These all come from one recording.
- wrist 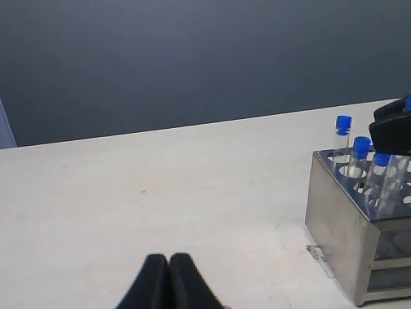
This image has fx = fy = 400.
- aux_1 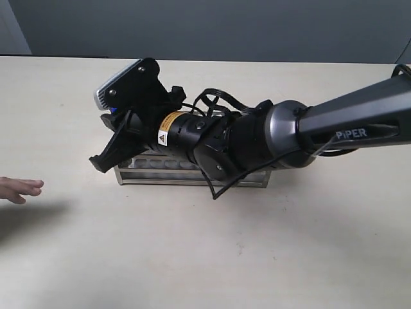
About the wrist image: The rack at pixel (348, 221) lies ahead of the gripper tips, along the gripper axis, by 210 millimetres.
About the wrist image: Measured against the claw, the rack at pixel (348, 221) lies right.
